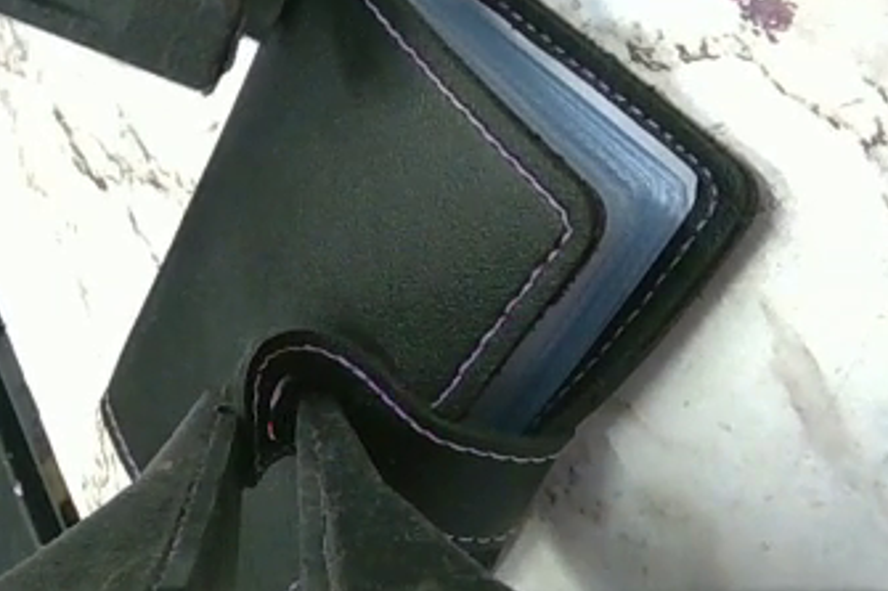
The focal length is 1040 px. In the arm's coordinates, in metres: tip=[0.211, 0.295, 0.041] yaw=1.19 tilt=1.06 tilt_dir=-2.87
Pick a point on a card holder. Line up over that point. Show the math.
Card holder: pixel (449, 226)
Where the gripper would land: (277, 416)
Error right in the picture ≈ 0.027 m
Error up in the picture ≈ 0.028 m
Picture right, in the arm's axes = (cos(yaw), sin(yaw)) = (cos(1.19), sin(1.19)) = (0.372, 0.928)
Picture up, in the arm's axes = (-sin(yaw), cos(yaw)) = (-0.928, 0.372)
Move = error right · picture right + error up · picture up = 0.027 · (0.372, 0.928) + 0.028 · (-0.928, 0.372) = (-0.016, 0.035) m
Goal = tip + move = (0.211, 0.295) + (-0.016, 0.035) = (0.195, 0.330) m
Distance to move = √((-0.016)² + 0.035²) = 0.038 m
Lined up to begin with (within 0.02 m)? 0.038 ≥ 0.02, so no
